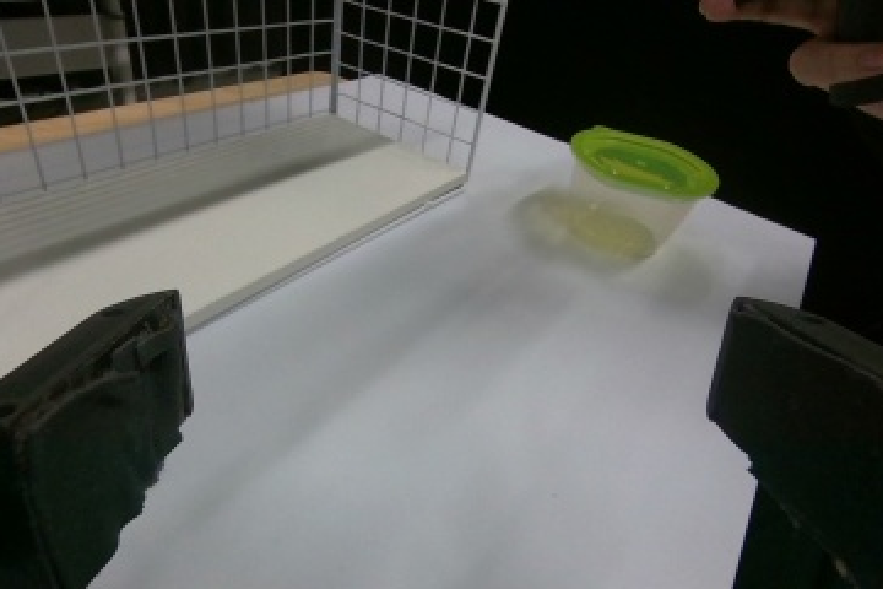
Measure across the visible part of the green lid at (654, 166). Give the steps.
Real size ~ 10.1 cm
Edge pixels: (573, 148), (716, 181)
Size in pixels = sqrt((716 - 573)**2 + (181 - 148)**2) = 147 px
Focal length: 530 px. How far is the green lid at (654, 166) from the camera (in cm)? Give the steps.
Depth = focal length * real size / size in pixels = 530 * 10.1 / 147 = 36.4 cm
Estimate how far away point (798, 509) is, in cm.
6.6
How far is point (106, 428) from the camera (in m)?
0.068
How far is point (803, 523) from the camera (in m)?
0.065
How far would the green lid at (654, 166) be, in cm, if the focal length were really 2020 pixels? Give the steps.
Depth = focal length * real size / size in pixels = 2020 * 10.1 / 147 = 138.8 cm
